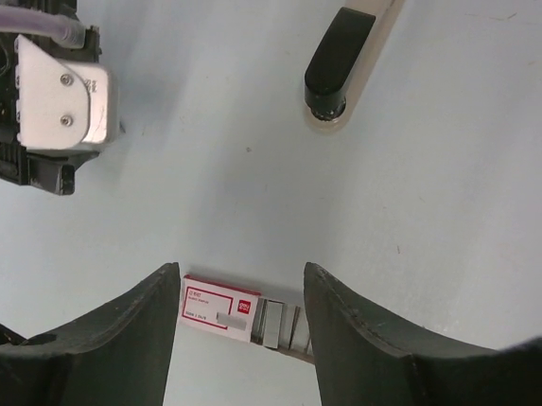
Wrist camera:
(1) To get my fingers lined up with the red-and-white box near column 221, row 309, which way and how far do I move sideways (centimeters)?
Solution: left 1.6 centimeters
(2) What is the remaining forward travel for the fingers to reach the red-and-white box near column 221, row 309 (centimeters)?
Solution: ~5.7 centimeters
